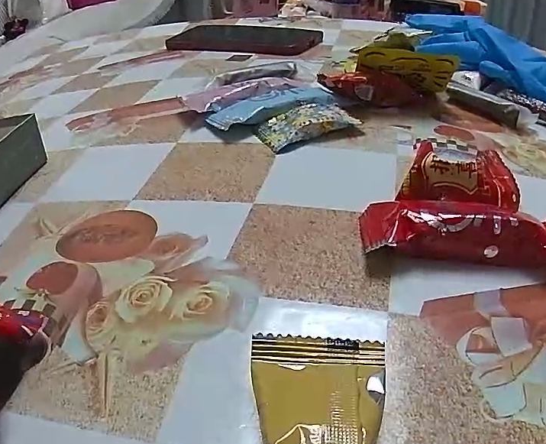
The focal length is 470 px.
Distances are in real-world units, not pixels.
What's the as-the-crow-flies distance from point (174, 74) to point (219, 208)? Answer in a sentence.
Answer:
The distance of point (174, 74) from point (219, 208) is about 238 mm.
Point (544, 371) is it farther from camera than point (370, 270)?
Answer:
no
Can you tell me whether point (500, 429) or point (265, 215) is closer to the camera? Answer in a sentence.
Answer:
Of point (500, 429) and point (265, 215), the camera is closer to point (500, 429).
Can you tell how far point (219, 208) is from the camera? Answer in a sentence.
Answer:
Along the camera's viewing axis, point (219, 208) is 222 mm out.
Camera-to-point (174, 74) range? Answer in a sentence.
Answer:
The estimated depth of point (174, 74) from the camera is 410 mm.
Range to point (344, 328)? Answer in a sentence.
Answer:
In camera coordinates, point (344, 328) has a depth of 156 mm.
